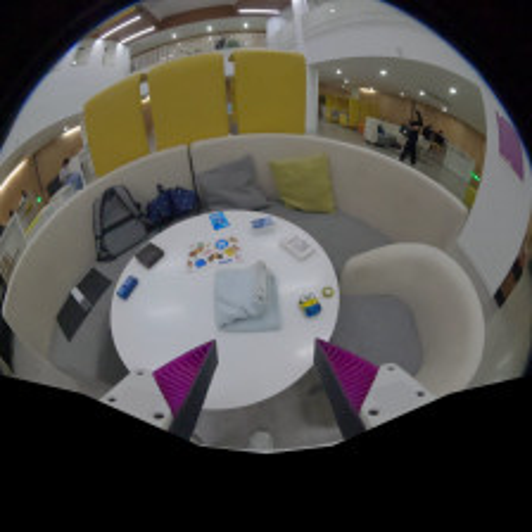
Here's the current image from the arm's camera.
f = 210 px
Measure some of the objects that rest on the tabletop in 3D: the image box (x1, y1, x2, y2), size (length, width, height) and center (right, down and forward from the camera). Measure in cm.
light blue folded cloth: [214, 261, 280, 332], [21.6, 19.2, 5.3], [-6.0, 8.4, 60.7] cm

